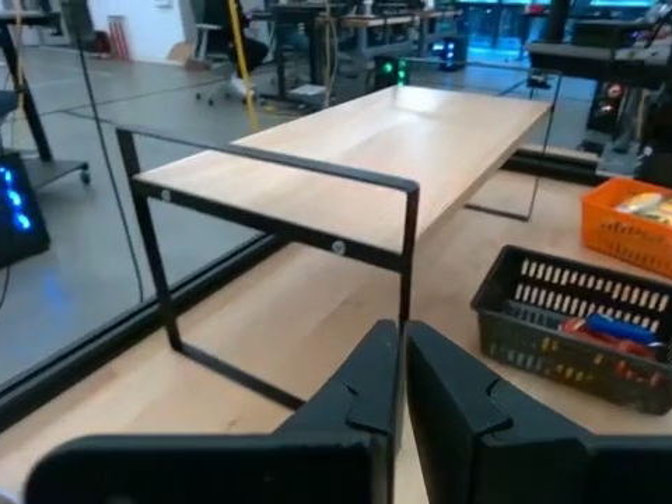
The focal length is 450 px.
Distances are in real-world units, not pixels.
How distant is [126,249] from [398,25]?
3124 millimetres

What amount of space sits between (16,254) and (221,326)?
88.40 inches

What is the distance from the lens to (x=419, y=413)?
8.8cm

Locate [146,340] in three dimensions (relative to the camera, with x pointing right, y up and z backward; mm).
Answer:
(-163, -77, -397)

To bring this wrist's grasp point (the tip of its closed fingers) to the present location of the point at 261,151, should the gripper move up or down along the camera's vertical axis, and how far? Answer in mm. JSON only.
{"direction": "up", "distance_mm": 75}

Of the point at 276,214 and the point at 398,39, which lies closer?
the point at 276,214

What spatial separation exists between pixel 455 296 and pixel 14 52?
3.185 m

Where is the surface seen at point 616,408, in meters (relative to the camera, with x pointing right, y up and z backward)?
(0.208, -0.116, -0.323)

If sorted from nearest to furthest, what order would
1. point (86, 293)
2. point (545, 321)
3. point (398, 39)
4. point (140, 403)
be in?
point (140, 403) → point (545, 321) → point (86, 293) → point (398, 39)

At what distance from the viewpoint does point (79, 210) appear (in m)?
2.629

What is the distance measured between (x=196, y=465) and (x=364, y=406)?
1.29 inches

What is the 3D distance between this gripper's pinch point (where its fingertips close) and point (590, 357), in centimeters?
26.8

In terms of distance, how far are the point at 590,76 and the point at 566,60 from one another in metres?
0.070

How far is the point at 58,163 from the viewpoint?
3.020 metres

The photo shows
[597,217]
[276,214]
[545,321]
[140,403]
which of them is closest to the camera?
[276,214]

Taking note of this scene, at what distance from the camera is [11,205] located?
212.4 centimetres

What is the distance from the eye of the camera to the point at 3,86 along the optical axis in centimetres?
293.9

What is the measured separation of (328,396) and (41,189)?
3.414m

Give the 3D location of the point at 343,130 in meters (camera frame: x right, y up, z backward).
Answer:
(0.007, 0.110, -0.414)

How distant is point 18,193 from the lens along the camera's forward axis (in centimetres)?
214.7

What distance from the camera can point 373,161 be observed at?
0.340m

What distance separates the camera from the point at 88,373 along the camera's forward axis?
36.2 centimetres

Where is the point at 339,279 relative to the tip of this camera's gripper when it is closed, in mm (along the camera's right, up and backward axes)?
(-11, -9, -370)

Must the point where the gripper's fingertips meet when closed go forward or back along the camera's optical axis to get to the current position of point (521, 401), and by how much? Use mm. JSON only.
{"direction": "back", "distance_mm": 44}

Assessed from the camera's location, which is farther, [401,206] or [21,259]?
[21,259]

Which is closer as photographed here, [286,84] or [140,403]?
[140,403]

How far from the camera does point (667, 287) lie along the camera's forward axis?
1.177 feet
